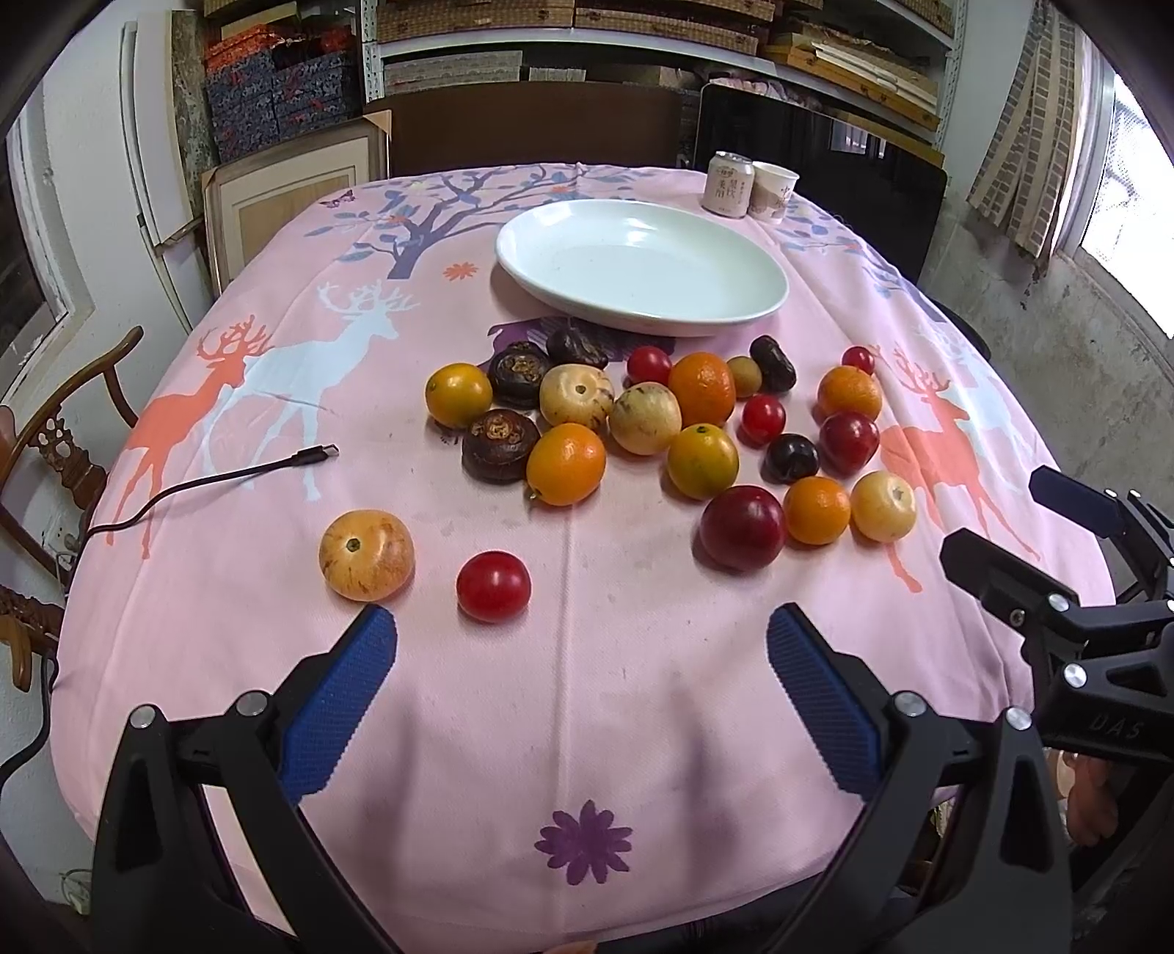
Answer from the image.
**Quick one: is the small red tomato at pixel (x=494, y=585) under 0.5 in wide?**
No

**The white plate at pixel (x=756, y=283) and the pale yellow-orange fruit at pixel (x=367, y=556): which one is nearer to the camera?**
The pale yellow-orange fruit

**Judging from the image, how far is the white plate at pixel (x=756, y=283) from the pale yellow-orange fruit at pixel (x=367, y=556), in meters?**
0.377 m

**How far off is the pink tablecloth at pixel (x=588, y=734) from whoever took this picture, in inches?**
6.2 in

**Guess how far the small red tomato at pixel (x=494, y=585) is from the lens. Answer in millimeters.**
173 mm

